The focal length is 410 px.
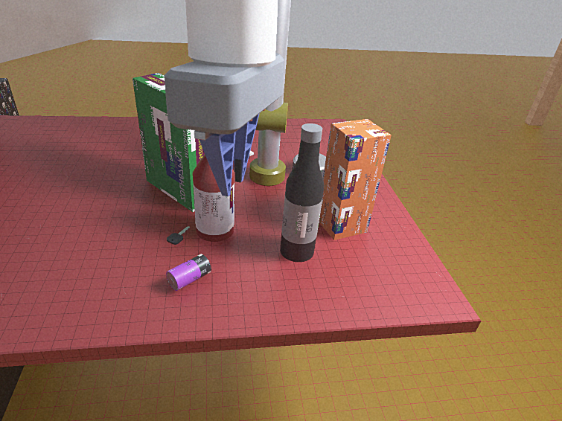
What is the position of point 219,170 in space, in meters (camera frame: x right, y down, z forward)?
(-0.051, -0.033, 0.336)

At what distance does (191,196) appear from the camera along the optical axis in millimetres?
767

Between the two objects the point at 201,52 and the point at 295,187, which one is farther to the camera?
the point at 295,187

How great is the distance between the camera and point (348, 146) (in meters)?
0.647

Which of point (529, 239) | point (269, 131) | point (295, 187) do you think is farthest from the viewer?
point (529, 239)

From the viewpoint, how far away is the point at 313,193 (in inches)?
24.21

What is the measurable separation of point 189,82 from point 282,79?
0.408 ft

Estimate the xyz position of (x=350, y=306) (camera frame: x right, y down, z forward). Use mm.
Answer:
(106, 146, 618)

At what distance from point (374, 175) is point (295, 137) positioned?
44.6 cm

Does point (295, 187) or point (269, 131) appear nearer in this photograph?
point (295, 187)

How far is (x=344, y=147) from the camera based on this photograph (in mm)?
659

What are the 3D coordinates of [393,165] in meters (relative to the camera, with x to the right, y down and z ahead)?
(0.717, -0.288, 2.610)

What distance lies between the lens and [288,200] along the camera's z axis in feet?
2.086

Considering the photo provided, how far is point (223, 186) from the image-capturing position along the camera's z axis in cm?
35.2

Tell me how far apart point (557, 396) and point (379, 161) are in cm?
121.4

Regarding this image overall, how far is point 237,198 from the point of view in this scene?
2.748 ft

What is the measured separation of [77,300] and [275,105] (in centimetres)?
48.8

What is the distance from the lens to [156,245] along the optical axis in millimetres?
702

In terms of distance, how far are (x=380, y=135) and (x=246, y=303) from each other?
13.31 inches

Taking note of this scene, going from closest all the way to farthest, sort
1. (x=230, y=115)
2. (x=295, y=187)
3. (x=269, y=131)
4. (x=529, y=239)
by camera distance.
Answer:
1. (x=230, y=115)
2. (x=295, y=187)
3. (x=269, y=131)
4. (x=529, y=239)

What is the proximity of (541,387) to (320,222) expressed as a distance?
1.141 metres

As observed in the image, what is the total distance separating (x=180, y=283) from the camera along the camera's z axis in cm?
60.4
